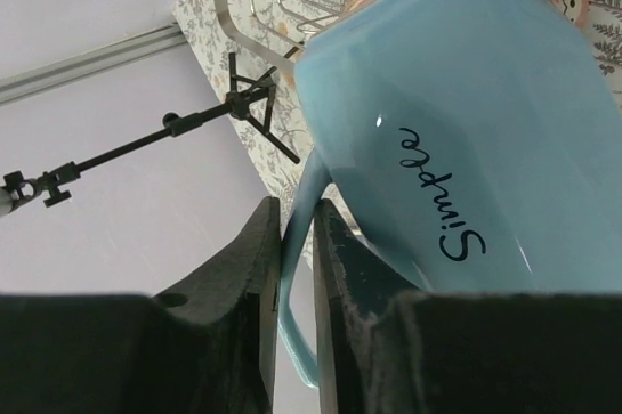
Prompt: To grab the light blue mug, do I steer left or right?
[A] left
[B] right
Response: B

